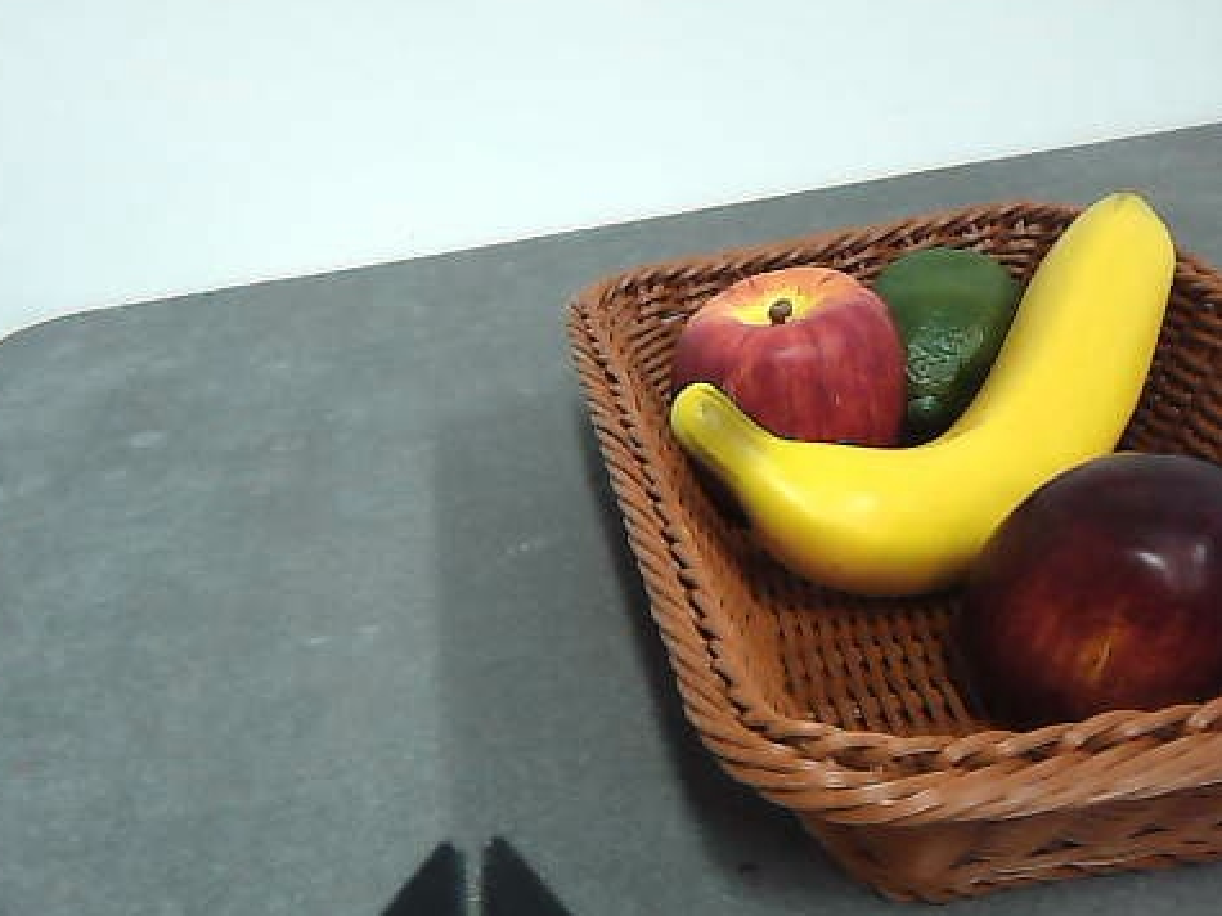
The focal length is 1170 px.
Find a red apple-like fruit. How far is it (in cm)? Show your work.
Position in the image: (801, 343)
Edge pixels: (678, 342), (904, 360)
Apparent size = sqrt((904 - 678)^2 + (360 - 342)^2) = 227 px
Real size ≈ 6.5 cm
Distance from the camera = focal length * real size / apparent size = 1170 * 6.5 / 227 = 33.5 cm
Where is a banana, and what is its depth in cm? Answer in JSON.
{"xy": [857, 518], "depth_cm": 29.8}
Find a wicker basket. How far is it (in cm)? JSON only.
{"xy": [824, 698], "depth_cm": 30.0}
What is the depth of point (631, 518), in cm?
29.2
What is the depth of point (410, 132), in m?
0.660
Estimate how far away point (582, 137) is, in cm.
66.9
